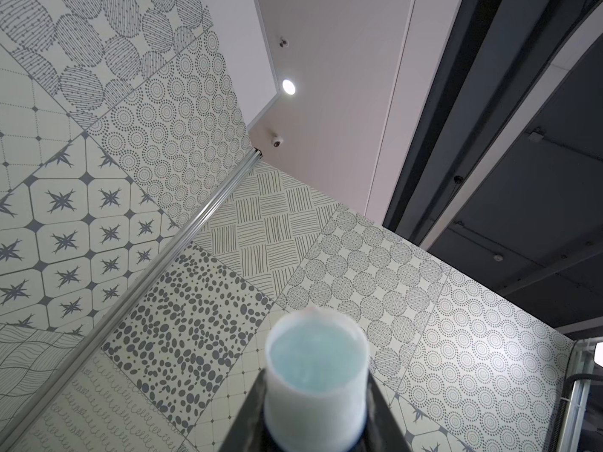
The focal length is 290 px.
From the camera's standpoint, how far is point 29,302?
0.599 m

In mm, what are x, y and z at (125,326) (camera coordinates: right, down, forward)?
(-475, 255, 804)

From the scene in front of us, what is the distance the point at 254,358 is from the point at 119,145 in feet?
1.795

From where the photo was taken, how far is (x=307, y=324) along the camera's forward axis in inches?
2.81

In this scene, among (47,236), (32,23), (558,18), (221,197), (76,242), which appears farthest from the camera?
(558,18)

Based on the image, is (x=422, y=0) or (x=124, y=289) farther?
(x=422, y=0)

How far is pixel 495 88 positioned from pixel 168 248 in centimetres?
247.4

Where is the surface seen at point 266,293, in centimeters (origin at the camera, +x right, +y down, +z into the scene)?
(-9.7, 17.4, 80.5)

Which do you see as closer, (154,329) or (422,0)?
(154,329)

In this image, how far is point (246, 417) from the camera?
0.075 meters

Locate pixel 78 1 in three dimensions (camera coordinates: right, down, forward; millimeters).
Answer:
(-326, -308, 429)

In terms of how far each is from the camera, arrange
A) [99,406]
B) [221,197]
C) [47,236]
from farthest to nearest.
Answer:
[221,197] → [99,406] → [47,236]

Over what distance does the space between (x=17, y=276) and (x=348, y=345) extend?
72.8 cm

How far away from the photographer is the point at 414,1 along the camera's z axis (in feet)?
4.860

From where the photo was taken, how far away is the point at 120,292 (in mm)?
804

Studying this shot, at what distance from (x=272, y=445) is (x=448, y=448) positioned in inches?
30.17

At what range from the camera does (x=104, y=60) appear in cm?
50.3

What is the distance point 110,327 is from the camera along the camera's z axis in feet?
2.597

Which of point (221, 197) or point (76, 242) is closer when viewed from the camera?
point (76, 242)

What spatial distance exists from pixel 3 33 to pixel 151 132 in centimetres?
28.1

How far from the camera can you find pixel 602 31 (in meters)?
1.059

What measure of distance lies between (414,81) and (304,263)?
1.606 metres

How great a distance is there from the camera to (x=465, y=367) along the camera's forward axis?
690 mm
